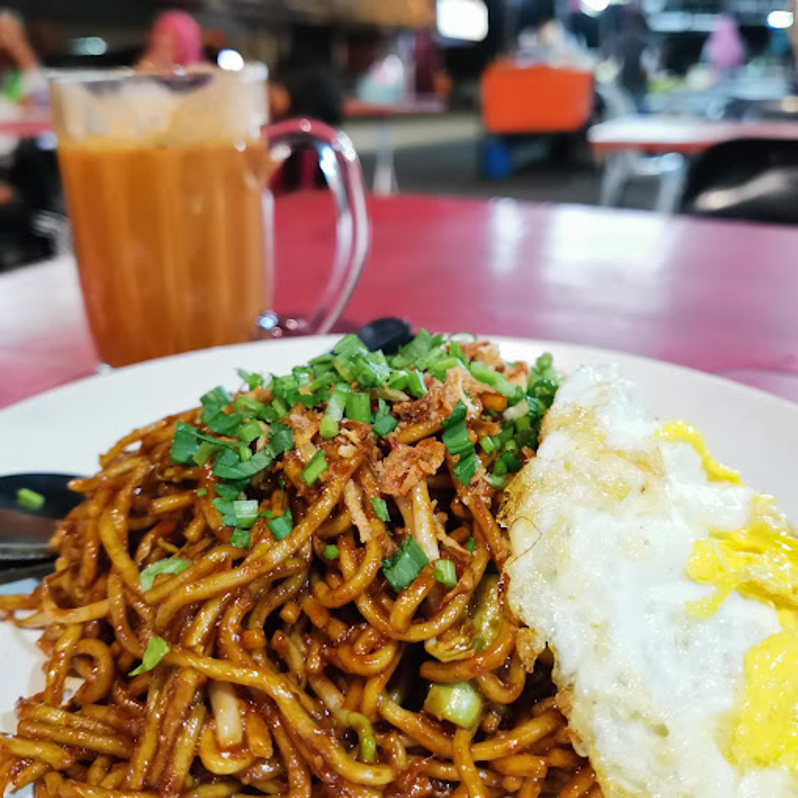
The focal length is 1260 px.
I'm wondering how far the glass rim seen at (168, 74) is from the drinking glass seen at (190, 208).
Approximately 0.049m
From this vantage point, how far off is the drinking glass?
Approximately 0.468m
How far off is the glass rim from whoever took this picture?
Approximately 0.460m
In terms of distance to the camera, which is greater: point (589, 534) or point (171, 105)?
Point (171, 105)
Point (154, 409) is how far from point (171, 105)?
Approximately 0.114m
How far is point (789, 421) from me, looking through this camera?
Approximately 0.421m
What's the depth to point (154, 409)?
Approximately 0.438m
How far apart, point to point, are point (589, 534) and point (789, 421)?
Approximately 0.087m
